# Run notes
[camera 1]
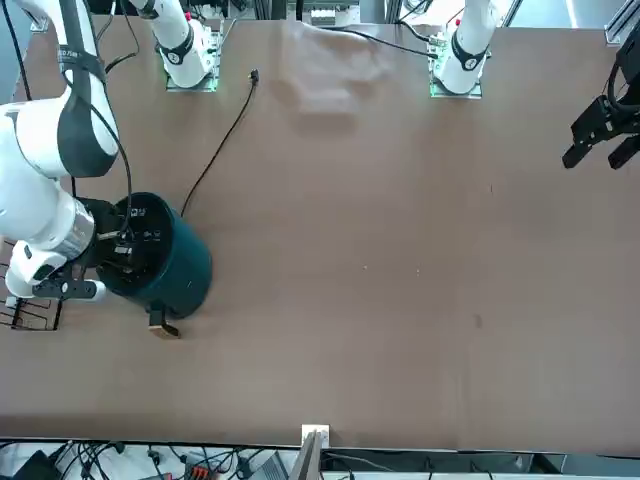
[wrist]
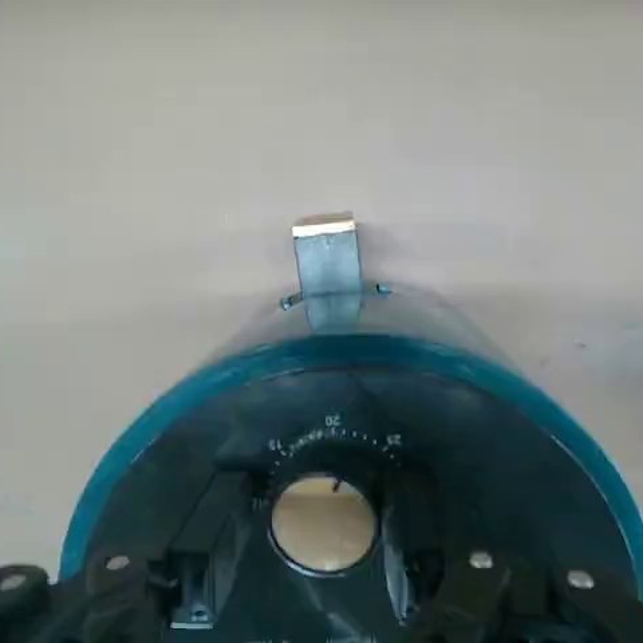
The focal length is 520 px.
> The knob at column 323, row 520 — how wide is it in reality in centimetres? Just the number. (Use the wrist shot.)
2.9
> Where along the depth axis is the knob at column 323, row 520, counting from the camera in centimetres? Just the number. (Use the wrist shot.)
14.8
